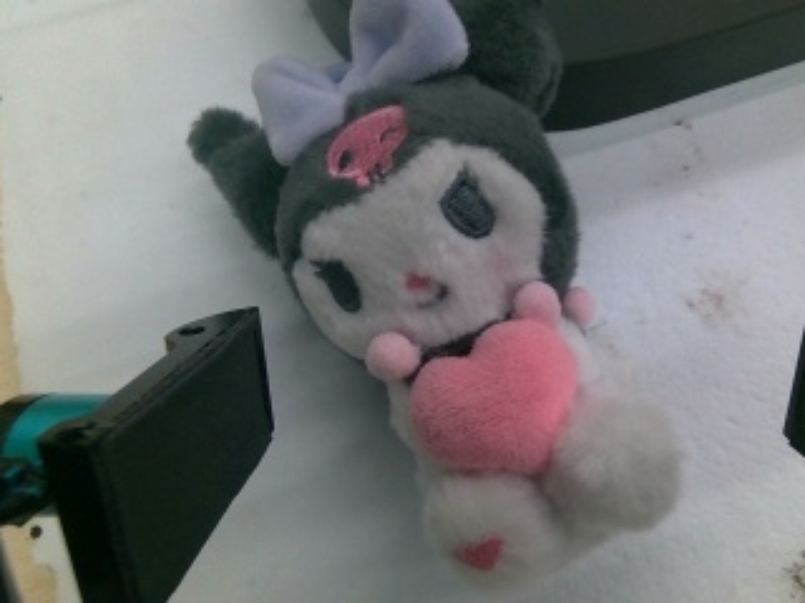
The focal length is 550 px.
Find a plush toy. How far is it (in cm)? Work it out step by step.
Position in the image: (393, 184)
Edge pixels: (352, 56), (643, 526)
Size in the image = √((643 − 352)² + (526 − 56)²) = 553 px
True size ≈ 10.6 cm
Depth = focal length × true size / size in the image = 550 × 10.6 / 553 = 10.5 cm
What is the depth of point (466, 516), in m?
0.089
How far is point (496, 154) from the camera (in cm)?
9.9
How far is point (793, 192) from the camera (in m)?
0.158
